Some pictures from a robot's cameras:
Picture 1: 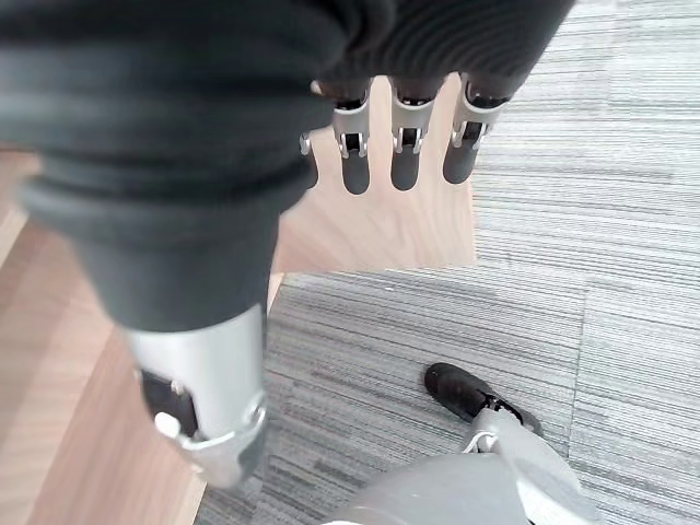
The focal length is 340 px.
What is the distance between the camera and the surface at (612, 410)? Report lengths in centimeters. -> 48
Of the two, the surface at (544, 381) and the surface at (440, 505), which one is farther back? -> surface at (544, 381)
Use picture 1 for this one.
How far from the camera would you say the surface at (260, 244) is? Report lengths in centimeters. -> 5
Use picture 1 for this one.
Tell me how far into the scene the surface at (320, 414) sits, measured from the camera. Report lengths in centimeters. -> 62
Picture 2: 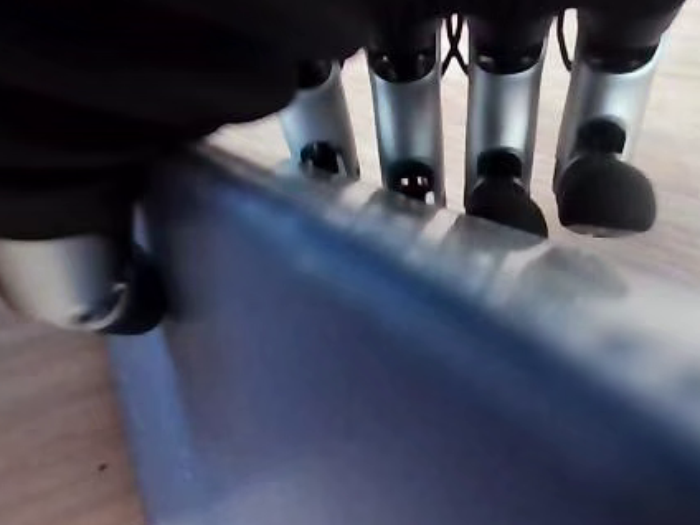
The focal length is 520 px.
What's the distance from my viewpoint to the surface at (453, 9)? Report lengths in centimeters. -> 7
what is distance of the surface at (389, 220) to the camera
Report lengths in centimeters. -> 6
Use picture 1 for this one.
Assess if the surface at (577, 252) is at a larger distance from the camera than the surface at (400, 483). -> yes
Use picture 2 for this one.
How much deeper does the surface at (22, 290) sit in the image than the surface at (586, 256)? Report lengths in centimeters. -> 4
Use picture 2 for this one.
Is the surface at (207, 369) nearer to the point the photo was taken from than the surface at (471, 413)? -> no
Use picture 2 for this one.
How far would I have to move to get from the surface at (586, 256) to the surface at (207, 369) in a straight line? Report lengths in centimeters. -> 8
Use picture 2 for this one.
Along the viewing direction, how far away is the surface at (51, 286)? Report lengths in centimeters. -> 10
